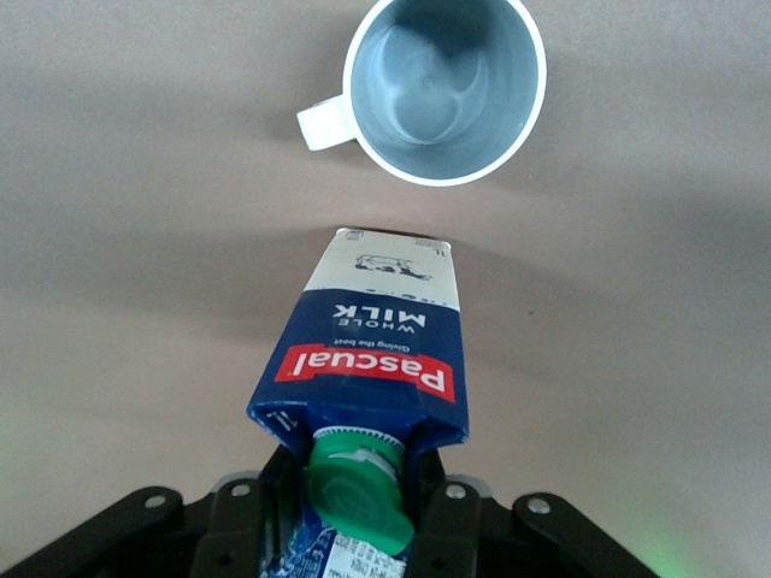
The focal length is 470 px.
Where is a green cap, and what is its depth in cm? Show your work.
Location: (352, 470)
Opposite edges: (347, 427), (364, 539)
Size in the image = sqrt((364 - 347)^2 + (539 - 427)^2) = 113 px
Actual size: about 3.1 cm
Distance from the camera = focal length * actual size / size in the image = 470 * 3.1 / 113 = 12.9 cm
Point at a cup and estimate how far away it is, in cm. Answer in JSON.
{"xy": [440, 101], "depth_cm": 26.9}
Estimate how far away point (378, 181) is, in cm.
29.7
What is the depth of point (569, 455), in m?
0.40
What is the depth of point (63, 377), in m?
0.36
